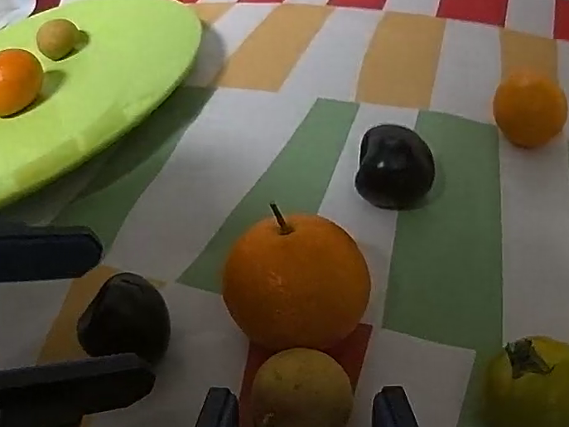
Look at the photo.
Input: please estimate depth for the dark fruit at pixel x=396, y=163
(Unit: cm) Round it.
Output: 17
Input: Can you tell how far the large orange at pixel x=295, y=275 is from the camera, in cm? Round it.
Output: 13
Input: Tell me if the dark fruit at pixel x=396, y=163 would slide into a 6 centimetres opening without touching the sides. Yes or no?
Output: Yes.
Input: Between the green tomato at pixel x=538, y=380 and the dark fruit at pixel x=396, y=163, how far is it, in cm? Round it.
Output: 9
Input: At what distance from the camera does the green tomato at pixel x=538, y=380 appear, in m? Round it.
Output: 0.11
